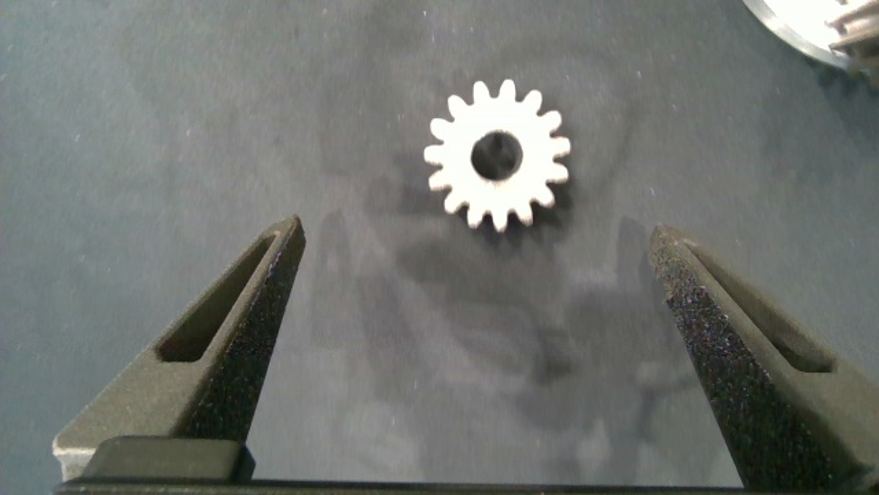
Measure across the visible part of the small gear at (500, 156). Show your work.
Actual span ≈ 4.1 cm
Opposite edges: (425, 156), (563, 156)
Span in the image = 563 - 425 = 138 px
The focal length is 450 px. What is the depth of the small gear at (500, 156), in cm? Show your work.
Depth = focal length * actual span / span in the image = 450 * 4.1 / 138 = 13.4 cm
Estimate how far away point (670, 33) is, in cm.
14.2
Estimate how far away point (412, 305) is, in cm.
16.5
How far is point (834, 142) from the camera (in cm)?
14.7
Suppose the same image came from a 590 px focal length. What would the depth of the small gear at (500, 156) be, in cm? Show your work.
Depth = focal length * actual span / span in the image = 590 * 4.1 / 138 = 17.5 cm
